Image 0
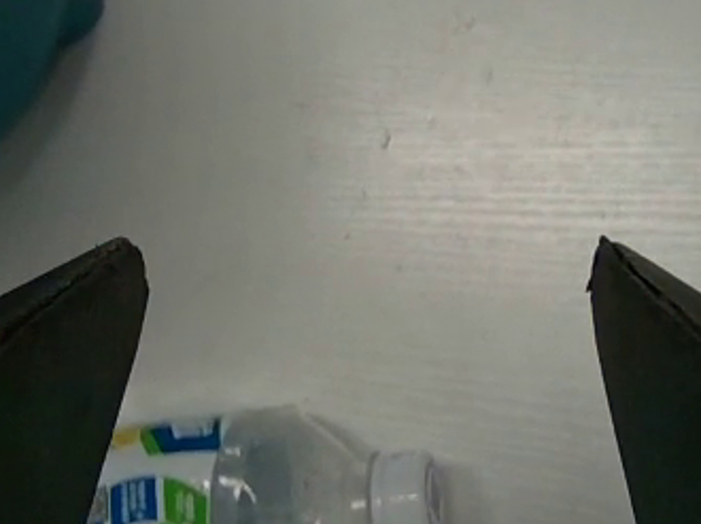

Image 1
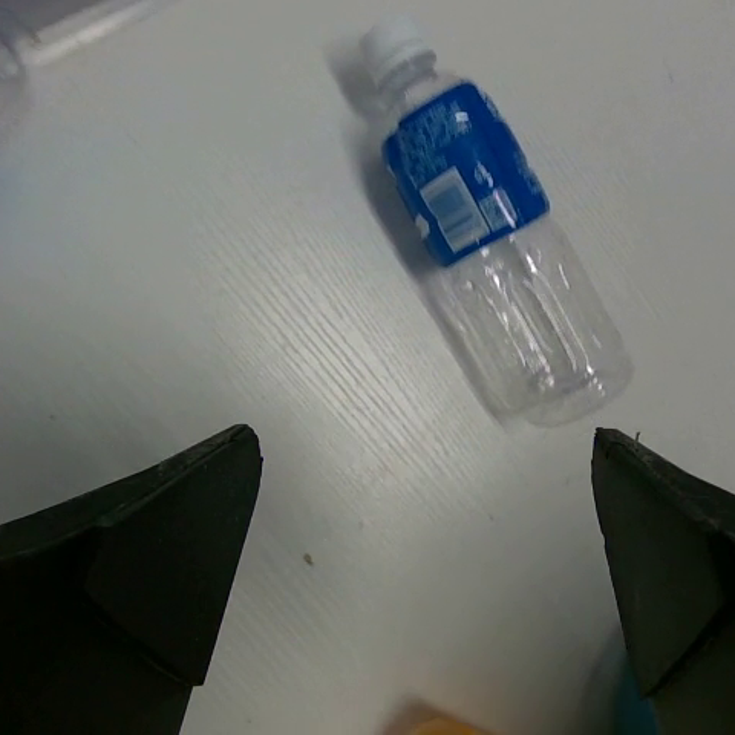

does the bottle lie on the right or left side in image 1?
right
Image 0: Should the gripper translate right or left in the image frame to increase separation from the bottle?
right
